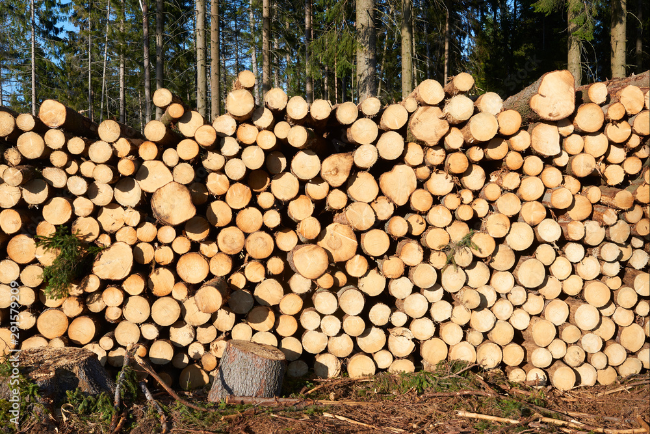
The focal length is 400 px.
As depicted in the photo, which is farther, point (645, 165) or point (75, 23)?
point (75, 23)

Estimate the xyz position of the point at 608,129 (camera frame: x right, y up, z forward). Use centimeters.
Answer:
(265, 81, 377)

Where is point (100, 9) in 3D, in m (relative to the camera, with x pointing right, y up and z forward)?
(-9.03, 8.34, 16.19)

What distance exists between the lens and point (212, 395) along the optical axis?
323 centimetres

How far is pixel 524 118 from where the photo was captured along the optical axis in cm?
391

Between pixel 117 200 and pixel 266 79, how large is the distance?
273 inches

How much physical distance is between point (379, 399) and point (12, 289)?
11.2 feet

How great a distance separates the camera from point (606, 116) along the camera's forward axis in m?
3.75

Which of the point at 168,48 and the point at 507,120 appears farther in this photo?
the point at 168,48

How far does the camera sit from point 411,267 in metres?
3.77

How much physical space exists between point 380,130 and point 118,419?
316 cm

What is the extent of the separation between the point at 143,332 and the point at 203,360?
595 mm

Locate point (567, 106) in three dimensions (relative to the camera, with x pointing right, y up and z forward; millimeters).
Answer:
(2146, 979, 3568)

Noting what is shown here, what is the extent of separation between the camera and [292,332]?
3.76 m

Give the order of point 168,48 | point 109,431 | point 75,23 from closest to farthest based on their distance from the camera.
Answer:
point 109,431, point 168,48, point 75,23

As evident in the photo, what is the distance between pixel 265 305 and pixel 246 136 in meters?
1.54

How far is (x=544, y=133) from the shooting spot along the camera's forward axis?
3.67m

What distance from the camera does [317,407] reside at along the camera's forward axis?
10.4ft

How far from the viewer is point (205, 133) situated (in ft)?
11.2

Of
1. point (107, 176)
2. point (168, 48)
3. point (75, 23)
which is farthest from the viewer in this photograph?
point (75, 23)

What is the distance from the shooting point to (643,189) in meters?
3.77

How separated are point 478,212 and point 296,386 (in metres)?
2.32

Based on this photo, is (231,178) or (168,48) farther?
(168,48)
